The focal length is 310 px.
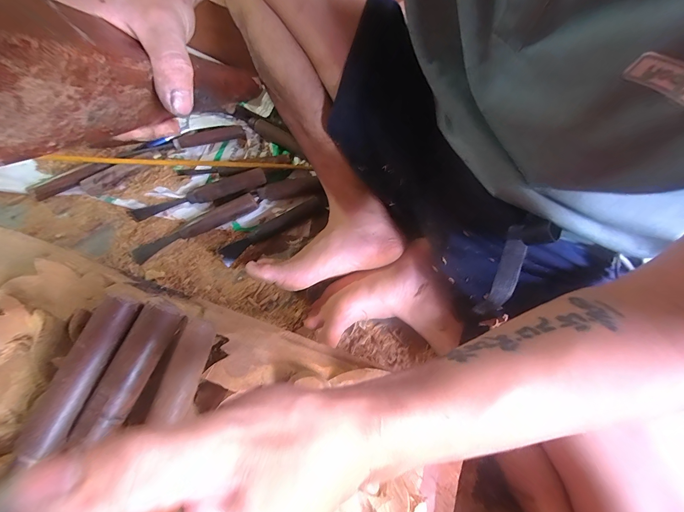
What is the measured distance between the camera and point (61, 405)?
0.21m

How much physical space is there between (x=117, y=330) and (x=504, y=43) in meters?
0.35

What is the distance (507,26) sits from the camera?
0.664 feet

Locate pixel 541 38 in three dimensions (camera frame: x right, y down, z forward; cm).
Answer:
(12.2, -13.4, 19.2)

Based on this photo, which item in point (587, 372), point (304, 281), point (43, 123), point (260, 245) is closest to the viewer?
point (43, 123)

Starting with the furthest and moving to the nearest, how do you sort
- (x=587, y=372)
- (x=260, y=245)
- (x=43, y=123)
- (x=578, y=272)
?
(x=260, y=245) → (x=578, y=272) → (x=587, y=372) → (x=43, y=123)

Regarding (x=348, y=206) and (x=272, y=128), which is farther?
(x=272, y=128)

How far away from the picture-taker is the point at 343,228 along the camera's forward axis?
42.1cm

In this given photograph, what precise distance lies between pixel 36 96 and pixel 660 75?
0.924ft

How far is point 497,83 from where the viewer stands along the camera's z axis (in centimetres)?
22.8

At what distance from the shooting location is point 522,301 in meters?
0.34

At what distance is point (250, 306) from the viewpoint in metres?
0.46

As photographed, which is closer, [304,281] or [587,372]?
[587,372]

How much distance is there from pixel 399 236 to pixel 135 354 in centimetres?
32.8

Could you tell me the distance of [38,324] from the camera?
256 millimetres

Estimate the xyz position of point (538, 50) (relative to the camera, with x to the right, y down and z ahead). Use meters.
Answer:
(0.124, -0.130, 0.197)

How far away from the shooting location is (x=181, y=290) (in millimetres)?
460

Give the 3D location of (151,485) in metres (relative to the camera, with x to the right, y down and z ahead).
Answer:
(-0.056, 0.067, 0.089)

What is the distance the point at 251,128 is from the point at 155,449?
562 millimetres

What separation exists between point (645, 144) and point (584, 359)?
12.3 centimetres

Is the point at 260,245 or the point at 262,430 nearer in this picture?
the point at 262,430

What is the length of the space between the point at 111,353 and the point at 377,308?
28.6 centimetres

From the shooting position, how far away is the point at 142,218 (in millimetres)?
499
